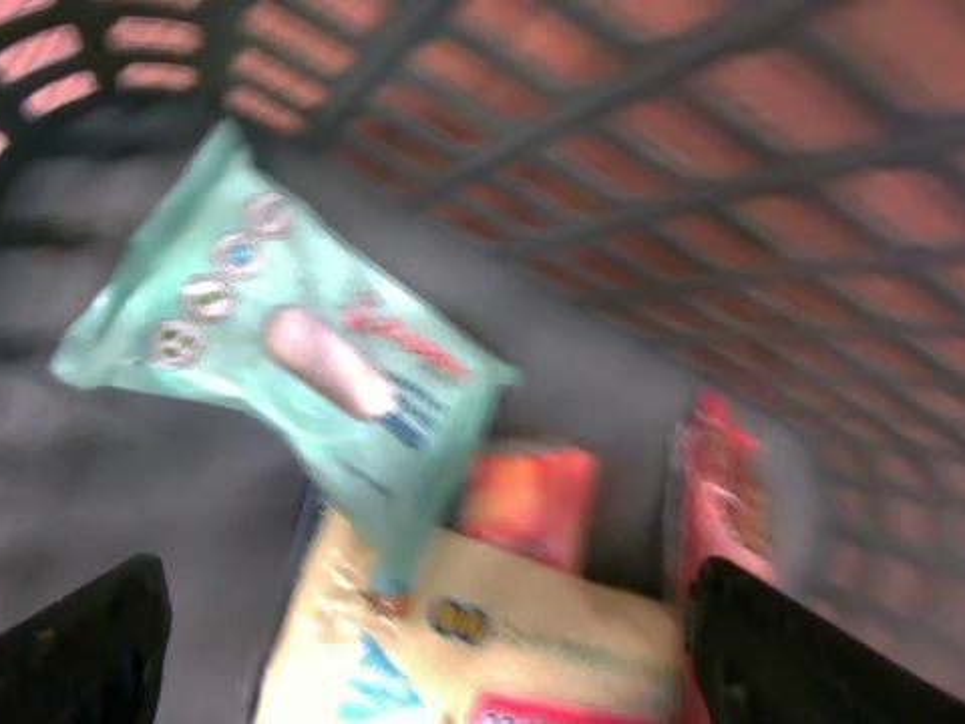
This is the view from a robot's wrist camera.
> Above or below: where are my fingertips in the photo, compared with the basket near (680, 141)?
Below.
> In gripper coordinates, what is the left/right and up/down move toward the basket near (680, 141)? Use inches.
Right 2.2 in and up 2.1 in.
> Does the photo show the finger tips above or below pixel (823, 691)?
Above.
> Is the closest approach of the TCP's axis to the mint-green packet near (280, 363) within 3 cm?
No.
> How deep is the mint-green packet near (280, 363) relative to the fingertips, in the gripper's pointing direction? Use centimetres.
10.0 cm.
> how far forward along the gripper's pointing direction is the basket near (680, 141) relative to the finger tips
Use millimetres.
75 mm.
